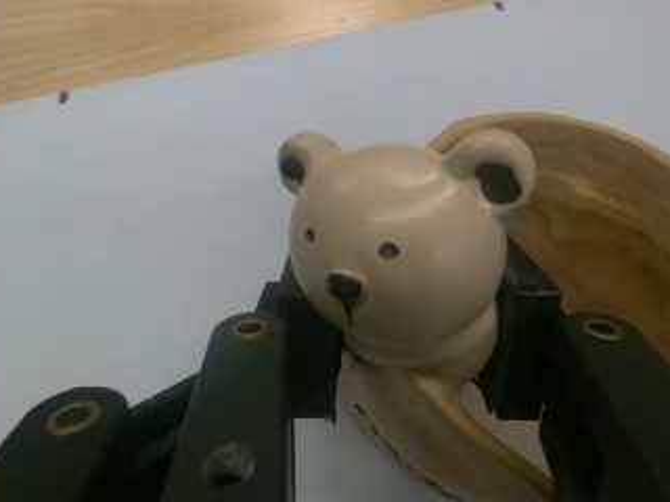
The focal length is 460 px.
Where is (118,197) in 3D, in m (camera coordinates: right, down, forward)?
(-0.082, -0.020, 0.174)

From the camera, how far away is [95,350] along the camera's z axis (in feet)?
0.490

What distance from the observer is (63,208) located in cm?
17.2

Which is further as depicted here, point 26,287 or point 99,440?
point 26,287

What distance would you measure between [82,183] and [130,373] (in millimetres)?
79

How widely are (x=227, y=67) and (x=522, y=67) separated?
0.428 ft

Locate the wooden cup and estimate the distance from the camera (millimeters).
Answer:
(639, 272), 87 millimeters

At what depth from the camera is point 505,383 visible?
0.075m

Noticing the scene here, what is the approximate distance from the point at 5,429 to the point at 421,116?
182mm

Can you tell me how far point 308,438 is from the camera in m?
0.137

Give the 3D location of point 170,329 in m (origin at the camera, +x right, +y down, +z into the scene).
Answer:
(-0.054, 0.026, 0.152)

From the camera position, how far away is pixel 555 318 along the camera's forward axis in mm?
72

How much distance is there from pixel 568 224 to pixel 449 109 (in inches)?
4.42

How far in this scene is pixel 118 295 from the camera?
0.157 meters

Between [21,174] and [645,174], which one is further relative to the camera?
[21,174]

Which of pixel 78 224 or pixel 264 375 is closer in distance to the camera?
pixel 264 375

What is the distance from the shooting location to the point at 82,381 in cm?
14.5

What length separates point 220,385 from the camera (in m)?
0.061
